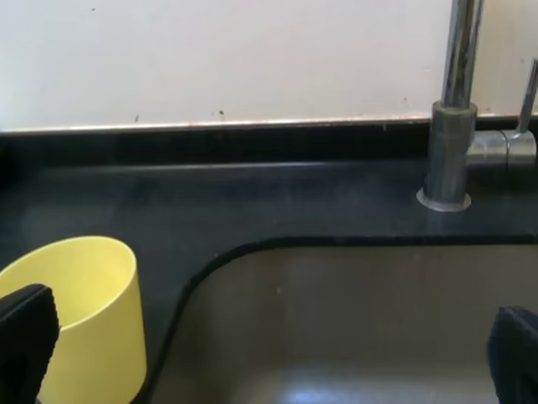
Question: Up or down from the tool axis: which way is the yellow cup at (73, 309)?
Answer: down

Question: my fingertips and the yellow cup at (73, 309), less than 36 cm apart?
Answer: yes

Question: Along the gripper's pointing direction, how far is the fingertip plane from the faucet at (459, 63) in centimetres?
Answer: about 29.4 cm

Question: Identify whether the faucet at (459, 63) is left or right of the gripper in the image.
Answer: right

